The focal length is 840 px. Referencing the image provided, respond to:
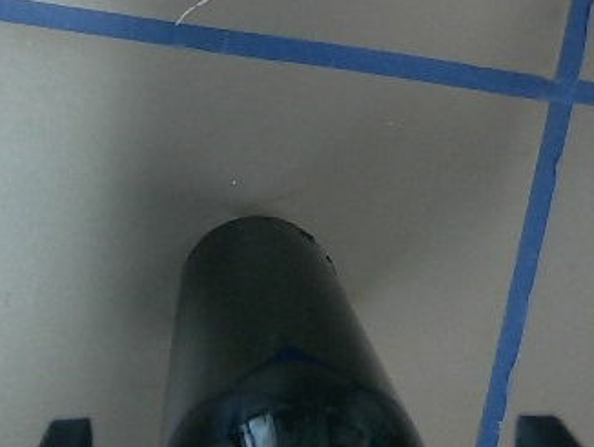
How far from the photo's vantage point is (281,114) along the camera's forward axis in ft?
1.14

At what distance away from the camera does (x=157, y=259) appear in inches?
14.10

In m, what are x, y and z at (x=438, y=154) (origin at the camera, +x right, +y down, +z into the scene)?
(0.059, -0.029, 0.358)

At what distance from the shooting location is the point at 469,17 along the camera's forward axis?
344mm

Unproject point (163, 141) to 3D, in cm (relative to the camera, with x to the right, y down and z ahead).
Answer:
(-5.6, -3.4, 34.5)

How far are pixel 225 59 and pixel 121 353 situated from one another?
0.441 feet

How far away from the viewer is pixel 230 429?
0.20 meters

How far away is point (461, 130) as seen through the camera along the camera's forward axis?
356 millimetres

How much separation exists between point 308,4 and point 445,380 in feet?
0.57

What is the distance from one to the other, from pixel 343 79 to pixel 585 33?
101 mm

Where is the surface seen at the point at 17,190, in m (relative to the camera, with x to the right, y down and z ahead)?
(-0.117, -0.013, 0.345)

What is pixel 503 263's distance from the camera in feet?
1.22

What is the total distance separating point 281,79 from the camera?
0.34 m

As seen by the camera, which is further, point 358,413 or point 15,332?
point 15,332

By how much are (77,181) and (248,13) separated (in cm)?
9.9

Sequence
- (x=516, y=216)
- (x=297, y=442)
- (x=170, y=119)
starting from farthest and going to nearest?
(x=516, y=216)
(x=170, y=119)
(x=297, y=442)

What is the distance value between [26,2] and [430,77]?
168 mm

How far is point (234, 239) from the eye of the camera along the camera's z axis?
327 mm

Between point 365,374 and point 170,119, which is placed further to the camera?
point 170,119

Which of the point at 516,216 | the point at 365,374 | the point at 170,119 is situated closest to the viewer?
the point at 365,374

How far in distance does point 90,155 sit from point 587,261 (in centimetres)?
21.7

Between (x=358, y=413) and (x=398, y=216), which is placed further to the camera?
(x=398, y=216)

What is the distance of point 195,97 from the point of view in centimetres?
34.2
